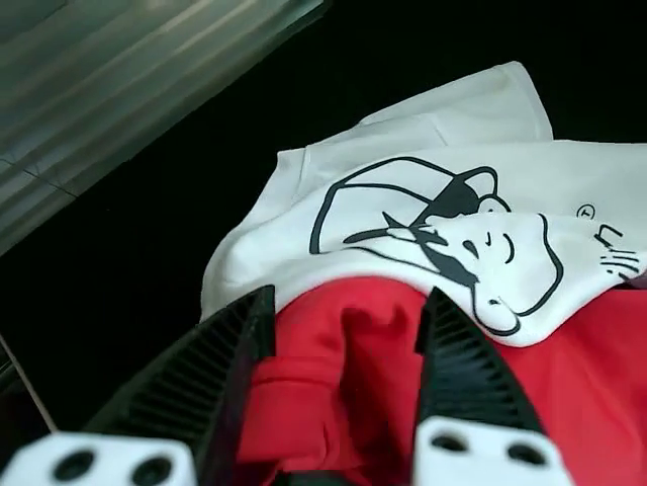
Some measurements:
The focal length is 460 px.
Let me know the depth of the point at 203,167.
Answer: 356 mm.
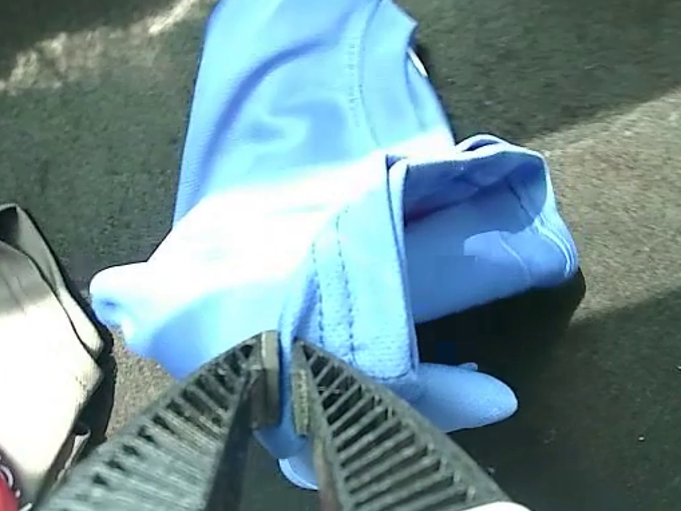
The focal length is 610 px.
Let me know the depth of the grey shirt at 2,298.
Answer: 285 mm.
